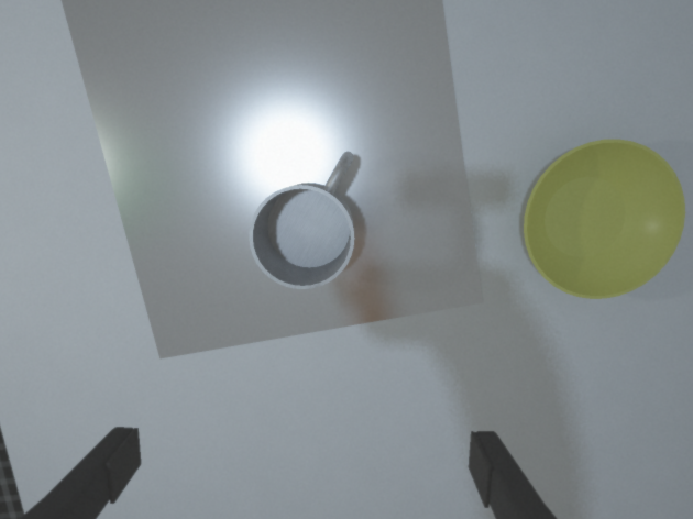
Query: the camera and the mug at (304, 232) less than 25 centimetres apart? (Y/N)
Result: N
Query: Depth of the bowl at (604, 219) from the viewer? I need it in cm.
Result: approximately 43.9 centimetres
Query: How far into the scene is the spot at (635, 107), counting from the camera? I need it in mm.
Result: approximately 423 millimetres
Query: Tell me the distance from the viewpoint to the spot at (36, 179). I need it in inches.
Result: approximately 17.2 inches
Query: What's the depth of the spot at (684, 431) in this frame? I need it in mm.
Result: approximately 486 millimetres
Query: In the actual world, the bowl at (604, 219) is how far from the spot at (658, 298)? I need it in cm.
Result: approximately 10.1 centimetres
